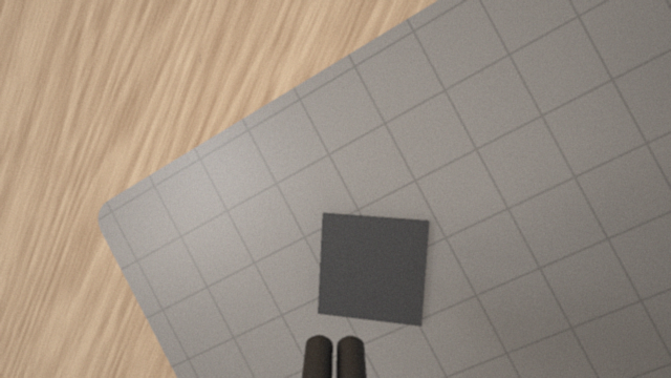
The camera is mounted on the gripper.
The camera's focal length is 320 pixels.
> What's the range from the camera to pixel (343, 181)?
Approximately 150 millimetres
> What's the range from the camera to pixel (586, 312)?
Approximately 138 millimetres
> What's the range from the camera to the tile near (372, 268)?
Approximately 148 millimetres
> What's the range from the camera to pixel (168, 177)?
Approximately 164 millimetres
